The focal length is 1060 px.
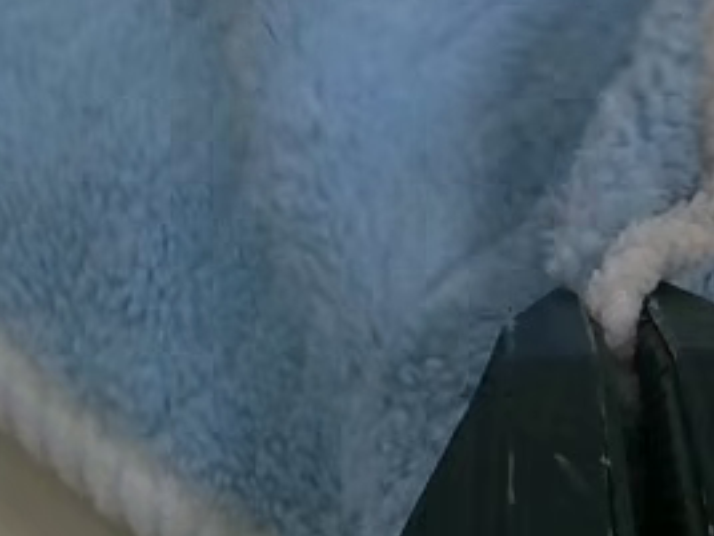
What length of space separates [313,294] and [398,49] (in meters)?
0.028

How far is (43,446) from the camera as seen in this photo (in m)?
0.116

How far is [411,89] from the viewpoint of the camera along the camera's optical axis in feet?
0.359

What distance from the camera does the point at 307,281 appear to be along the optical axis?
106 millimetres

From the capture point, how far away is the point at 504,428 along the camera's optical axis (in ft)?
0.229

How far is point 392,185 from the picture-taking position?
0.105m

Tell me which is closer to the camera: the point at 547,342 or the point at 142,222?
the point at 547,342

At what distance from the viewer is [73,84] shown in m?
0.121

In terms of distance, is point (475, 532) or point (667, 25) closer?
point (475, 532)

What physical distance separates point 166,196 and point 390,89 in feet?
0.086

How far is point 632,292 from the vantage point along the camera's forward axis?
8.2 cm

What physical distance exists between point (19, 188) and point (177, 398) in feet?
0.100

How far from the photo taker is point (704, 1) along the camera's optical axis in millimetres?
98

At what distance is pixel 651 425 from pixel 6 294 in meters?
0.073

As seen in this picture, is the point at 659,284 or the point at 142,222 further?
the point at 142,222

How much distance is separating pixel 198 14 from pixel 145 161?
1.7 cm

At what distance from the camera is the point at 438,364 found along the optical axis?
0.319 ft

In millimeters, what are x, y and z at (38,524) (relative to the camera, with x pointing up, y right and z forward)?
(-26, -32, 116)

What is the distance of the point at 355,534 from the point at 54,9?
2.70 inches

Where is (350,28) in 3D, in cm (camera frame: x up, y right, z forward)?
(2.6, 0.0, 11.3)

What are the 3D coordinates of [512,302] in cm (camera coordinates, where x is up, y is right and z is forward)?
(-0.3, 1.5, 9.6)
